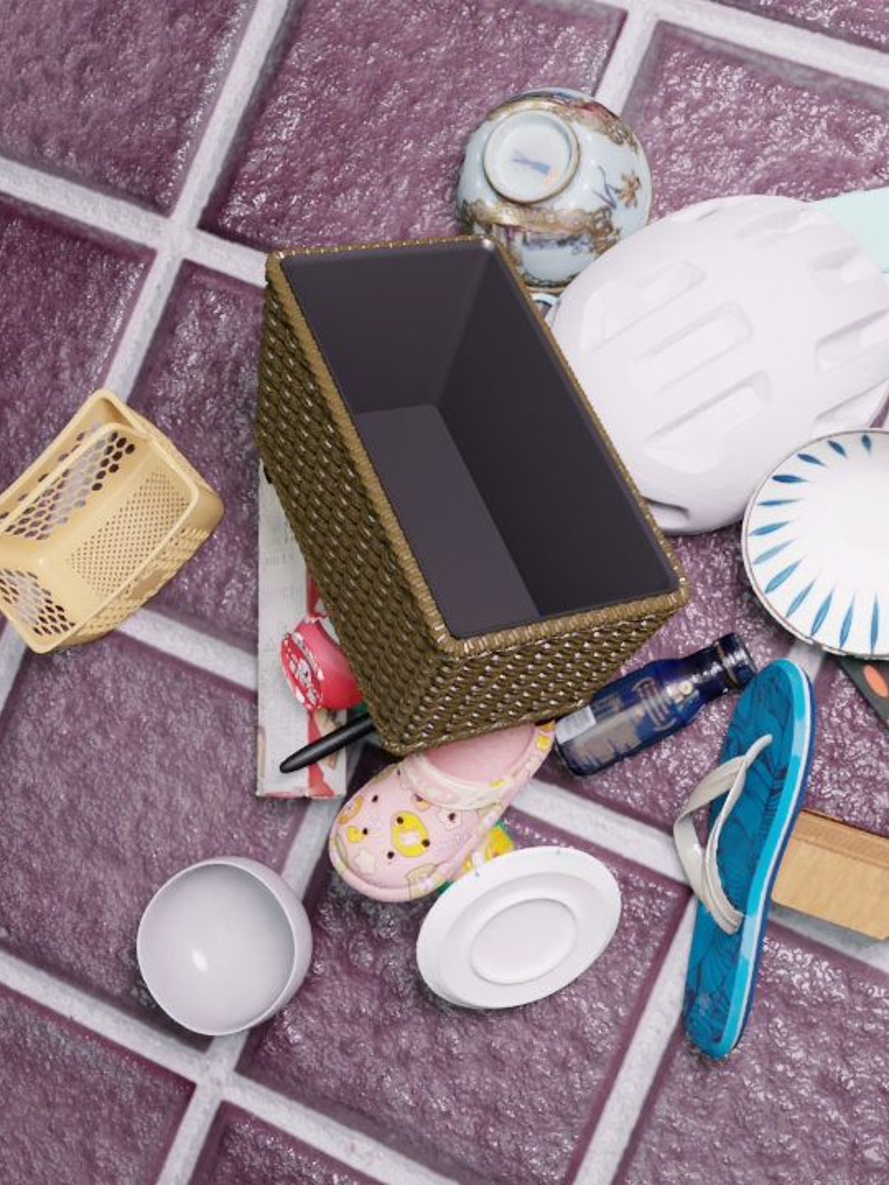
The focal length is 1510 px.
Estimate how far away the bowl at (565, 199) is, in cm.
116.1
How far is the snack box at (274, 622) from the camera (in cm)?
118.8
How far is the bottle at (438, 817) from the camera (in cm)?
115.5
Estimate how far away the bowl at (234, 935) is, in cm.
118.2
